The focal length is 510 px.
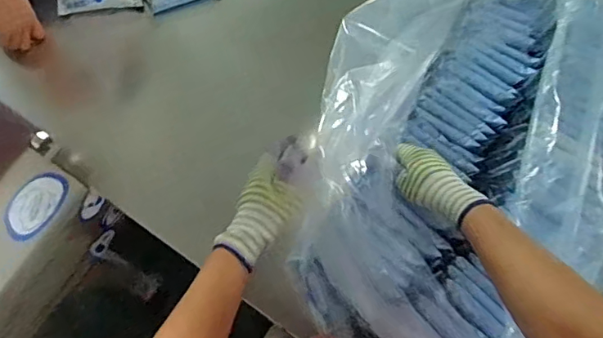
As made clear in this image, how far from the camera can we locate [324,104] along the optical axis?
0.634 meters

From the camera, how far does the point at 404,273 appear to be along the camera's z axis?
62.0 cm

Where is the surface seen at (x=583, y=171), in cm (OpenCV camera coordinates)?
(35.0, 0.2, 66.4)

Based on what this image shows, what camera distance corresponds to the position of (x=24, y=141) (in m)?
0.710

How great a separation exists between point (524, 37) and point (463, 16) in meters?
0.099

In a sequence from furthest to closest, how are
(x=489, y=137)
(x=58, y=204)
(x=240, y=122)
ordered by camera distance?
(x=240, y=122) → (x=489, y=137) → (x=58, y=204)

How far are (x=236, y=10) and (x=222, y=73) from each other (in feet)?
0.606

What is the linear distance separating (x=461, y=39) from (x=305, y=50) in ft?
1.614

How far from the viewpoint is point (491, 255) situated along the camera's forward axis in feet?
1.764

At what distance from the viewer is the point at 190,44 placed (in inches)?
51.28

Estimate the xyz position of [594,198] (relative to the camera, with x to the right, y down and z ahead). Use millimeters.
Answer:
(357, 35, 654)

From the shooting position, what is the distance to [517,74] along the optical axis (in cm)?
80.0

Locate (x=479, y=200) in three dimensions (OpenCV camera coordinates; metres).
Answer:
(0.197, 0.034, 0.584)

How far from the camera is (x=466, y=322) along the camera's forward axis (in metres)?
0.619

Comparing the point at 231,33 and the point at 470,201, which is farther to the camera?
the point at 231,33

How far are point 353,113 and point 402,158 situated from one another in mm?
93

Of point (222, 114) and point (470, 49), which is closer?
point (470, 49)

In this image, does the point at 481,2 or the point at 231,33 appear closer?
the point at 481,2

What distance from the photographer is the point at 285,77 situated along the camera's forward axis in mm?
1295

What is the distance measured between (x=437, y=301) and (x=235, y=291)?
10.05 inches

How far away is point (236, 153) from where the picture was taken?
4.743ft

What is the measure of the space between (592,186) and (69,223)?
708mm

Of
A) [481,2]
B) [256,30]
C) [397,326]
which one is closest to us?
[397,326]
